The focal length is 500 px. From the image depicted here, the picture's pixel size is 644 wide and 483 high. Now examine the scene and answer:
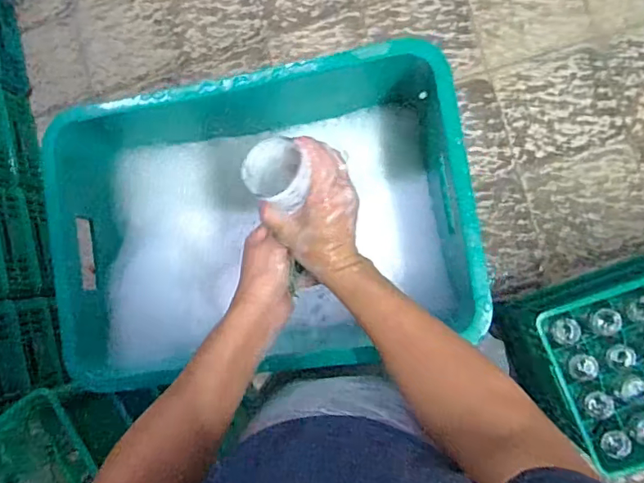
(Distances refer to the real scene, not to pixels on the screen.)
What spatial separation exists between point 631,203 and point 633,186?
4.9 centimetres

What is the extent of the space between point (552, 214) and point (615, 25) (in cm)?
55.1

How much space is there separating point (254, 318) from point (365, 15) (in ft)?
4.150

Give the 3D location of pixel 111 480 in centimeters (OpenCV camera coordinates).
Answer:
(-18.3, 20.8, 42.4)

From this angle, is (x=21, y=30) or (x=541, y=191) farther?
(x=21, y=30)

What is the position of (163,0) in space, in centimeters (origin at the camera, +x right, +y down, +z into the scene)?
(-51.6, -78.3, 159.6)

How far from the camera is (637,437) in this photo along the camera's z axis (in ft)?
3.494

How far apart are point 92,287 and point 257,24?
45.29 inches

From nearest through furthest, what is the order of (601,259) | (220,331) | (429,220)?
(220,331), (429,220), (601,259)

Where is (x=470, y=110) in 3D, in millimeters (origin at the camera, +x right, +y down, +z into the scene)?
(425, -375, 1479)

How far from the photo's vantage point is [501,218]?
1.469 meters

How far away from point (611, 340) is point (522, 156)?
23.42 inches

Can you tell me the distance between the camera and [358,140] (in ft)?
2.515

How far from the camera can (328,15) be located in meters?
1.532

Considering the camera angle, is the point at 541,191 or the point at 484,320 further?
the point at 541,191

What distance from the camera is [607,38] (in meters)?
1.454

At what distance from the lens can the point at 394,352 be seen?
471 mm

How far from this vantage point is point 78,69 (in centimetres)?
159.6

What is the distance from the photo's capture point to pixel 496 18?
1485 millimetres

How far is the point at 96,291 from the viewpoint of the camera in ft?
2.255

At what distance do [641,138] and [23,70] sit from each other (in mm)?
1886

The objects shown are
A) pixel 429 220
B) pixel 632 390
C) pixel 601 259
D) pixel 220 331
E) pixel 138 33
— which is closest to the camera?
pixel 220 331

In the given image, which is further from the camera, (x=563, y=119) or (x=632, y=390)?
(x=563, y=119)
